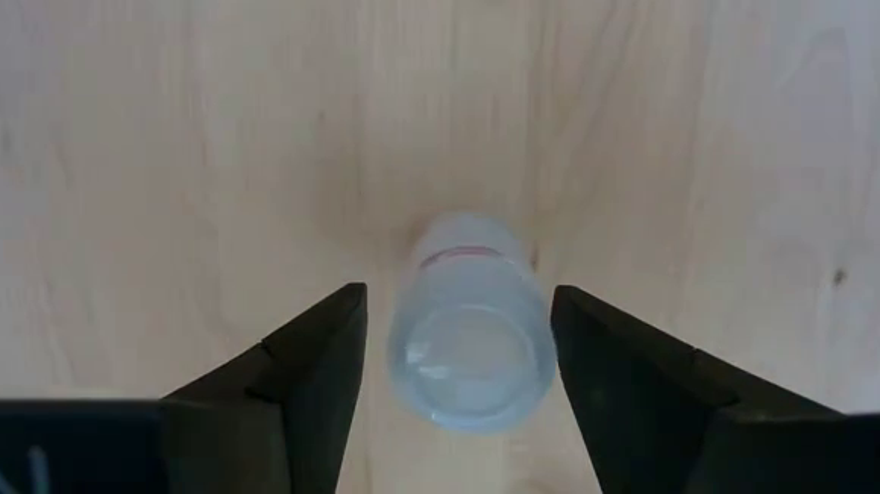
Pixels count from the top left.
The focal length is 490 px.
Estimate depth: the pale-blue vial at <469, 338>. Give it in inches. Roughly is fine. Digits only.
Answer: 4
